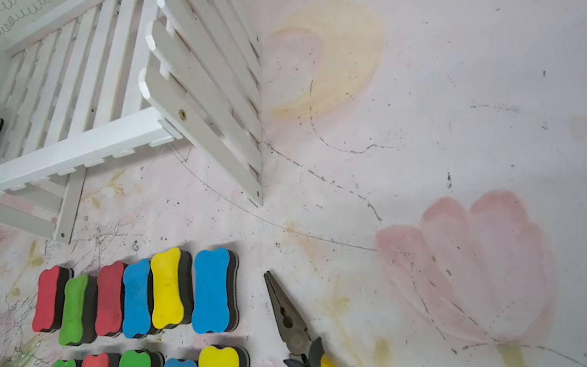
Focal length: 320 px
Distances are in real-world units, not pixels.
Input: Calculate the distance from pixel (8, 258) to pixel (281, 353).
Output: roughly 18.0 in
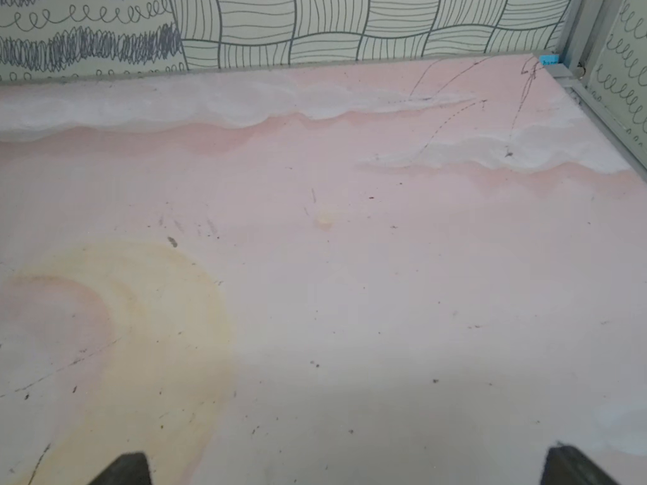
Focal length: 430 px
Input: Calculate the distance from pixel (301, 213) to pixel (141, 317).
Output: roughly 4.1 in
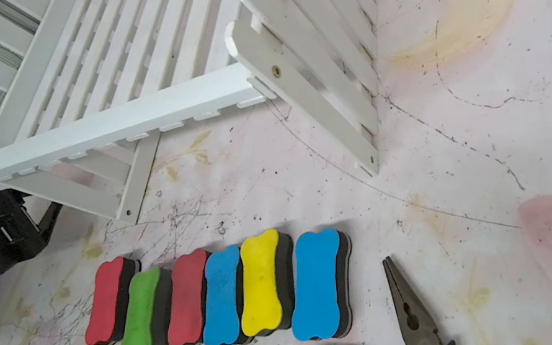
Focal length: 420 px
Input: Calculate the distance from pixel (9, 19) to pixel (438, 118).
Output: roughly 15.5 in
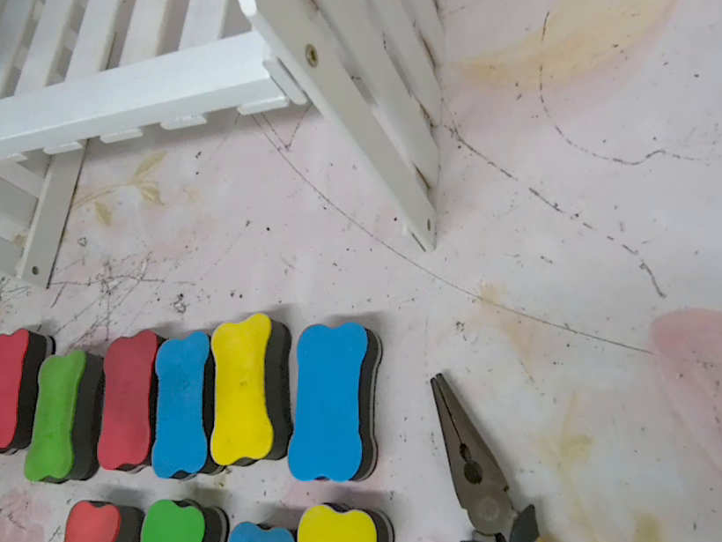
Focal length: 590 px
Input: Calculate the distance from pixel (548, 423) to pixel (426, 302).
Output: roughly 3.2 in
